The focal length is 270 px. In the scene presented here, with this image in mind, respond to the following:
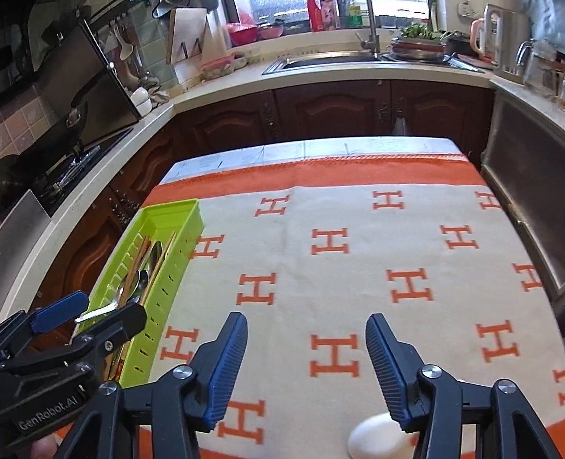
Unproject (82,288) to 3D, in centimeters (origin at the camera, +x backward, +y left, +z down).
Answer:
(-48.6, 47.2, 12.4)

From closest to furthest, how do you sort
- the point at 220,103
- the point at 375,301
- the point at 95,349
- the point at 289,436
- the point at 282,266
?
the point at 95,349 < the point at 289,436 < the point at 375,301 < the point at 282,266 < the point at 220,103

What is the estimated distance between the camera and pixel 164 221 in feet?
1.50

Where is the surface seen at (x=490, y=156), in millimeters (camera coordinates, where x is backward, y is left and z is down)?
(-763, -775, -300)

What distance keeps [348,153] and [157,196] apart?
1.419 feet

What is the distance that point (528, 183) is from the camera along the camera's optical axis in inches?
21.69

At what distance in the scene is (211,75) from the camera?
1.11 meters

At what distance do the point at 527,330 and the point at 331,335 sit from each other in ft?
0.80

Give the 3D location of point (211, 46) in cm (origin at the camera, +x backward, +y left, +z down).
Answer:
(-108.1, 36.9, -91.5)

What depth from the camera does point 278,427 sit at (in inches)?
8.01

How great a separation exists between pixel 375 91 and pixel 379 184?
0.55m

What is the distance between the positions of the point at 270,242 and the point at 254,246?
23mm

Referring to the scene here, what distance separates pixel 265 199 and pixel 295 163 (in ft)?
0.39

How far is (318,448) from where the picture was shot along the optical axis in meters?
0.18

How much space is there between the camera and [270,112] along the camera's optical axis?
34.41 inches

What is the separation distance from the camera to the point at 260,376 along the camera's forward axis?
244mm

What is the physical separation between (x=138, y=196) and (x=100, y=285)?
0.47m

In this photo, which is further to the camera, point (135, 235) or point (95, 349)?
point (135, 235)

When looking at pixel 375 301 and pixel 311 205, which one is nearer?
pixel 375 301

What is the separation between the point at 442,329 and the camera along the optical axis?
0.761ft

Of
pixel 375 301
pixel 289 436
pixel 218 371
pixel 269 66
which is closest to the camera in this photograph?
pixel 218 371

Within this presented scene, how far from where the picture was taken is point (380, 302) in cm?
27.6

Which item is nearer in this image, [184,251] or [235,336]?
[235,336]
